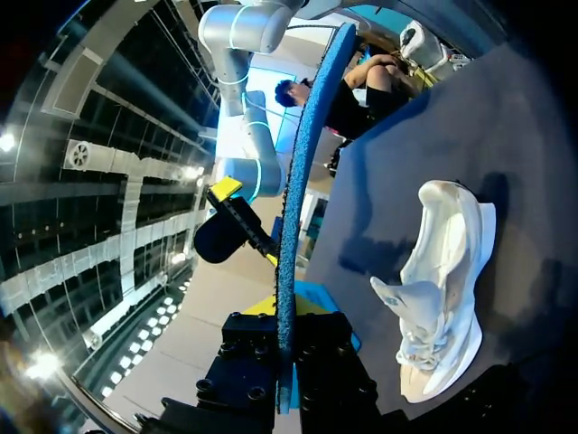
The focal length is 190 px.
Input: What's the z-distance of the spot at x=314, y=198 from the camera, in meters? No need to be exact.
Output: 1.78 m
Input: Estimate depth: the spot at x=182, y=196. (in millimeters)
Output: 6490 mm
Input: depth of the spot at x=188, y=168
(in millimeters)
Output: 6247 mm
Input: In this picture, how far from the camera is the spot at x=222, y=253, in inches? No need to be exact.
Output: 11 in
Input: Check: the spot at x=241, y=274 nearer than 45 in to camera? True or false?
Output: False
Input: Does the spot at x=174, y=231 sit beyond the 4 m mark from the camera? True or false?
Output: True
